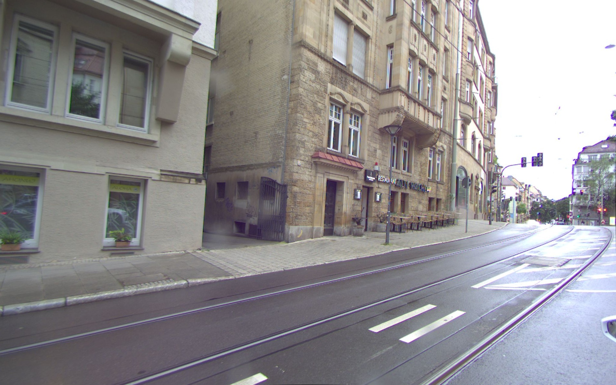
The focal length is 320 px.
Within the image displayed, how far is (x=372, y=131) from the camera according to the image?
1531cm

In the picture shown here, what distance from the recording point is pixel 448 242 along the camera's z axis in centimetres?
1245

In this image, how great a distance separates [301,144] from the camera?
38.2ft

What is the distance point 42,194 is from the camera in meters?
6.78

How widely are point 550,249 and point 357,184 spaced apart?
7.33m

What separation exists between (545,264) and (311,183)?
7.46 metres

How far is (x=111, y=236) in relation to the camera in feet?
25.9

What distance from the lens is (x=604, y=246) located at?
35.2ft

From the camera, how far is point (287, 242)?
10876 millimetres

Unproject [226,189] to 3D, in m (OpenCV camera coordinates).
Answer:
(-3.87, -0.24, 14.57)

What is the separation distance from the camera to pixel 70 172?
707 cm

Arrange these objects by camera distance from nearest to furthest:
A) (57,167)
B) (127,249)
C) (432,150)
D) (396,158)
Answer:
(57,167), (127,249), (396,158), (432,150)

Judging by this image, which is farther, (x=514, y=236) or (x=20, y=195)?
(x=514, y=236)

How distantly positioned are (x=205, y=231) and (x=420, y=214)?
11332 millimetres

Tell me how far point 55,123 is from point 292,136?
22.0 ft

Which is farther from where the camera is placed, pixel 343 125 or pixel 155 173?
pixel 343 125

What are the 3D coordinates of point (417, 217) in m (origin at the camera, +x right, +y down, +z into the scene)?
(6.55, 1.35, 19.33)

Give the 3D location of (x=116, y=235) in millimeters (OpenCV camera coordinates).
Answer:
(-4779, 952, 7808)

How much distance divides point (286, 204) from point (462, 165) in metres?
20.8

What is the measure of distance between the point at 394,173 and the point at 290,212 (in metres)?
7.97

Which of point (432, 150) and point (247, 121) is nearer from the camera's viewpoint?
point (247, 121)

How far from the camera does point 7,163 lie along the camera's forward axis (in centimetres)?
666

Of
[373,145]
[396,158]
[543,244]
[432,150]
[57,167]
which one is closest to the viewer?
[57,167]
